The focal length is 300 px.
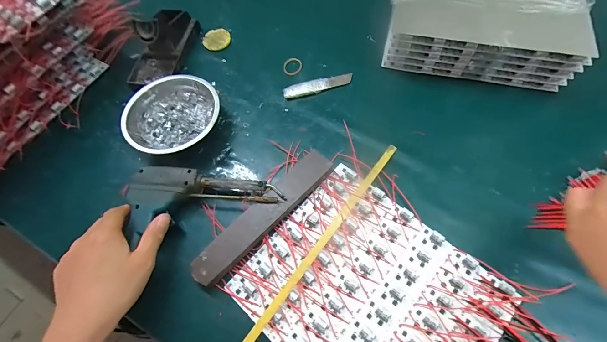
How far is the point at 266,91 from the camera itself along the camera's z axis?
446 mm

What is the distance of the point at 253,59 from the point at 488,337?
18.23 inches

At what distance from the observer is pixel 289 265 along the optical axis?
33.5 cm

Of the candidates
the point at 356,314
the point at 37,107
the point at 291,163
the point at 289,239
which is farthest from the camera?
the point at 37,107

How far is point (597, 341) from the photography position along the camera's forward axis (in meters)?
0.284

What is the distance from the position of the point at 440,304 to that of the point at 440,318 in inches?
0.53

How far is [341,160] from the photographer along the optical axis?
38.7 cm

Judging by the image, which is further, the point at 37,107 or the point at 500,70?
the point at 37,107

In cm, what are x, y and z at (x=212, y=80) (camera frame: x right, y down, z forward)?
(-14.1, -14.1, 46.1)

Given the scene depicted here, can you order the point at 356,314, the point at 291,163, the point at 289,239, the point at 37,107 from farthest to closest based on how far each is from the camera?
the point at 37,107 > the point at 291,163 > the point at 289,239 > the point at 356,314

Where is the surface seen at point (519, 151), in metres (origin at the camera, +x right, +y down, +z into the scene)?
(0.276, -0.025, 0.379)

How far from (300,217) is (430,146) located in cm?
19.4

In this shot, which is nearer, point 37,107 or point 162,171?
point 162,171

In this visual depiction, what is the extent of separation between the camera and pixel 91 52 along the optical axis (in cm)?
48.4

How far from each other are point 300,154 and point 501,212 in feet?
0.821

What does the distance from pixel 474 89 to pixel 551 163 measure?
0.135m

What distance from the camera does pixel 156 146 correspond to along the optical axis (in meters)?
0.403

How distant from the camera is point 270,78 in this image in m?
0.455

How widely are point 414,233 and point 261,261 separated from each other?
0.584ft

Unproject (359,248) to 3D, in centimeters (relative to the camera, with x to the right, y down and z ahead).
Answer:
(6.4, 8.8, 33.8)

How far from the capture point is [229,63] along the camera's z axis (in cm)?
47.7

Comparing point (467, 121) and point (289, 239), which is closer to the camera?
point (289, 239)

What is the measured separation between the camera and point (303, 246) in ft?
1.119
